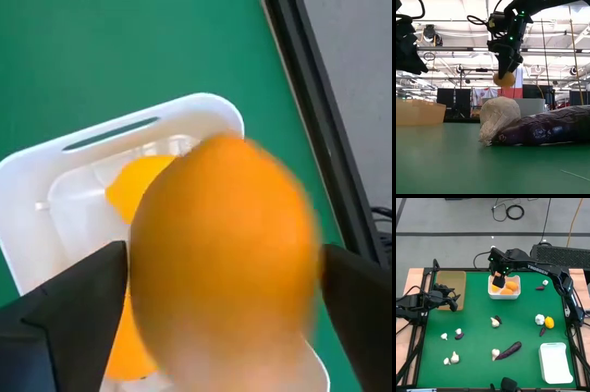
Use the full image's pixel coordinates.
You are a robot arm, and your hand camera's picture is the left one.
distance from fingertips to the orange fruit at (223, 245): 19 mm
